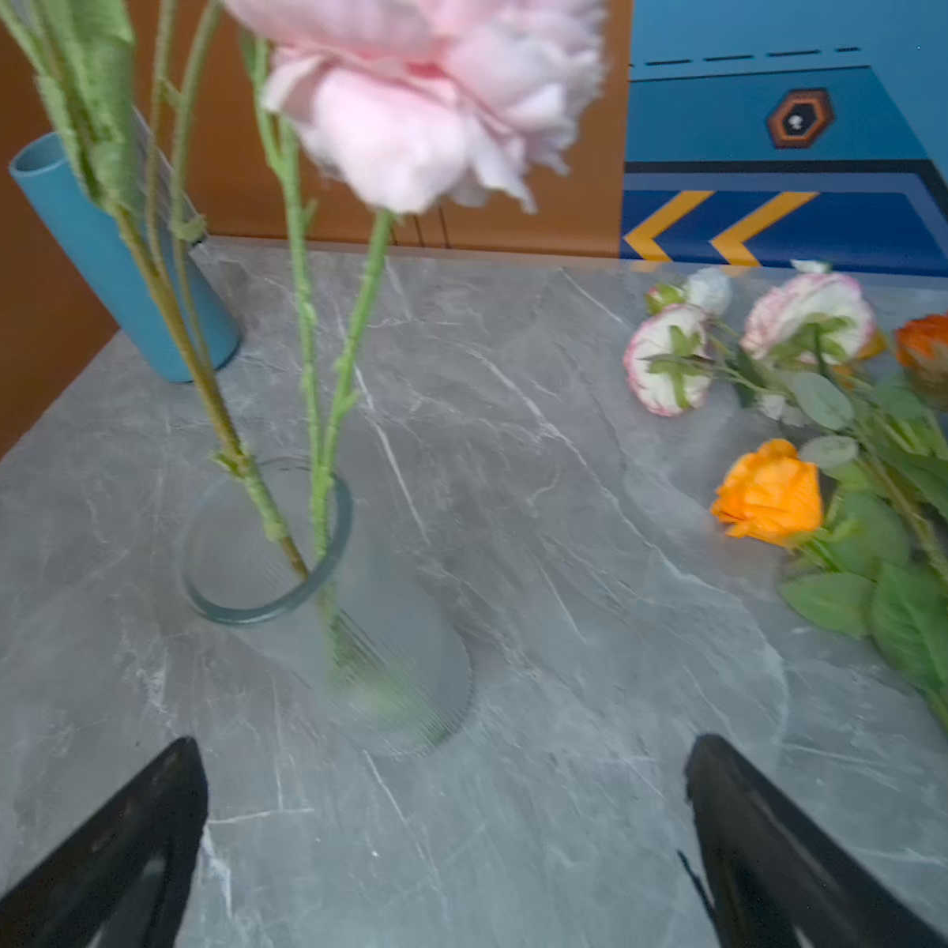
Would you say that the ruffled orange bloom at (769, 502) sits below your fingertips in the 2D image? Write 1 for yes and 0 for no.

0.

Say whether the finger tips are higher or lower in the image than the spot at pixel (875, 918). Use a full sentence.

In the image, the finger tips appear higher than the spot at pixel (875, 918).

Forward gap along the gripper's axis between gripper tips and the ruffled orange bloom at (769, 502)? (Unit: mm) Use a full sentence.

Counting only the direction the gripper points, the ruffled orange bloom at (769, 502) is ahead of the jaw tips by 217 mm.

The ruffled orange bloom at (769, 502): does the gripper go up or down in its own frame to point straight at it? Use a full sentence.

For pointing at the ruffled orange bloom at (769, 502), the required vertical shift in the gripper's frame is down.

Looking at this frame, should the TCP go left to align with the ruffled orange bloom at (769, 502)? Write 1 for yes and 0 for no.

0

